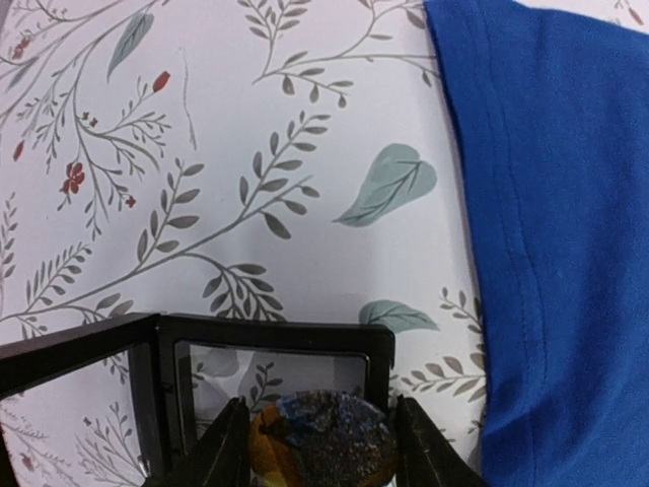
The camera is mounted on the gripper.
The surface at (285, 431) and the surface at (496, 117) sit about 11.0cm from each other.
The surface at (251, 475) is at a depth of 8.3cm.
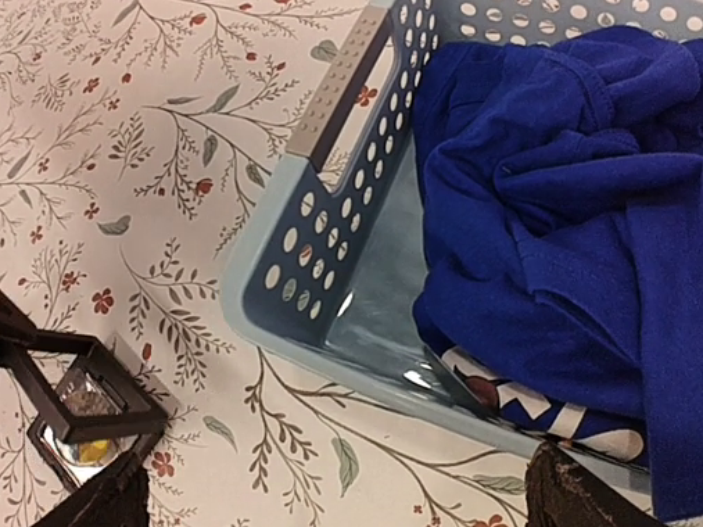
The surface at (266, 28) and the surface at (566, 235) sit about 26.4cm from each other.
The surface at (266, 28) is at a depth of 30.9cm.
